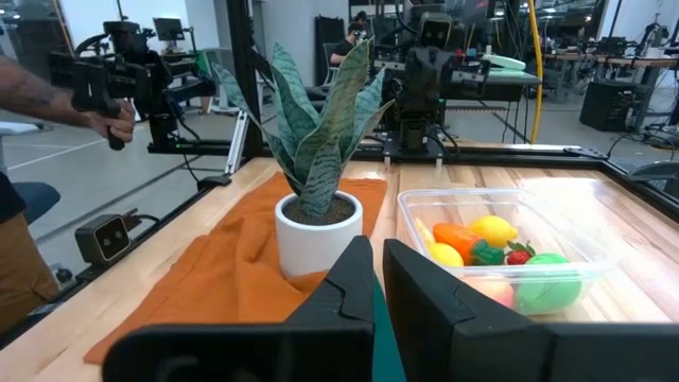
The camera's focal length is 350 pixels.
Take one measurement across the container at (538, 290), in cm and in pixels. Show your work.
Real size ≈ 19.9 cm
Opposite edges: (419, 190), (587, 291)
Size in pixels = √((587 − 419)² + (291 − 190)²) = 196 px
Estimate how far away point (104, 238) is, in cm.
40.4
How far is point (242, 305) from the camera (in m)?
0.322
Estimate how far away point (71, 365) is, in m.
0.283
